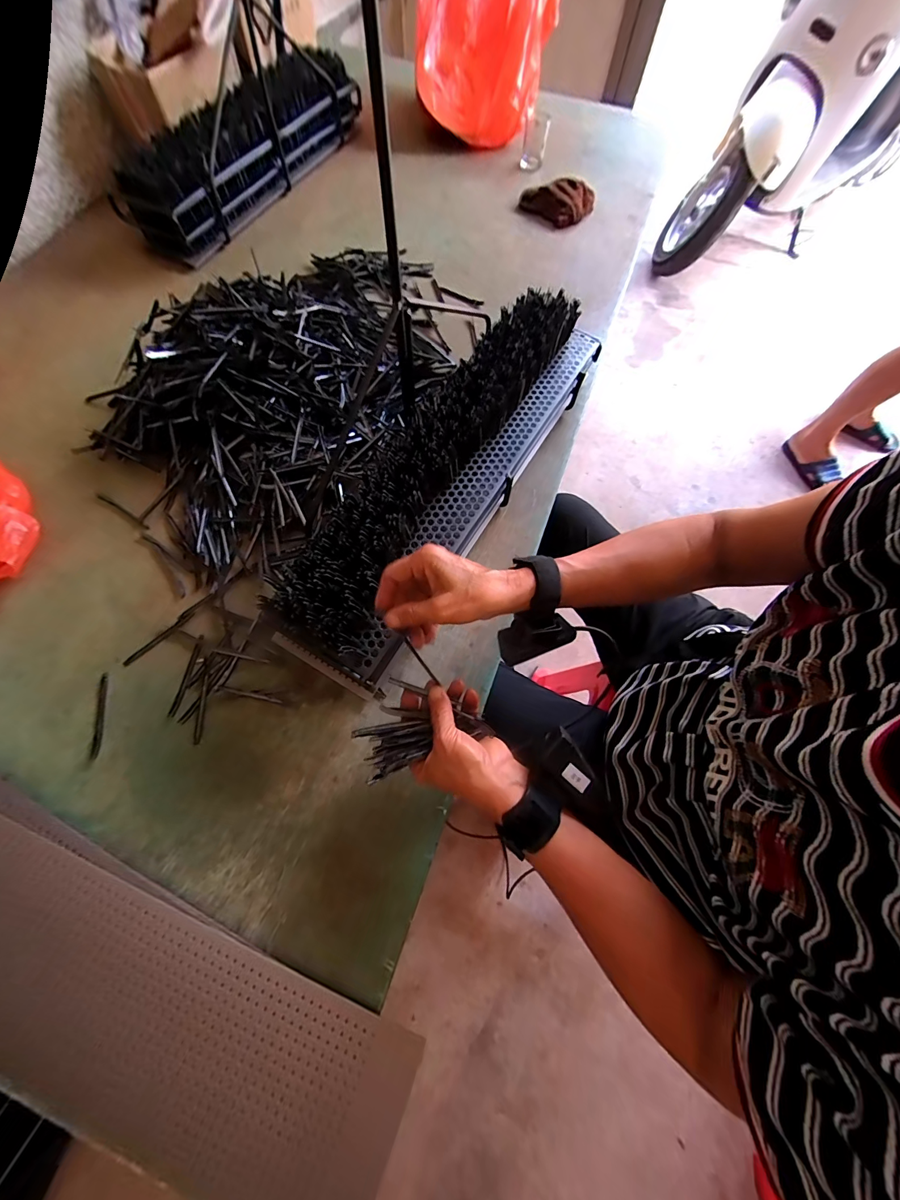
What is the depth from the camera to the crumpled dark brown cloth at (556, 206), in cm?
80.5
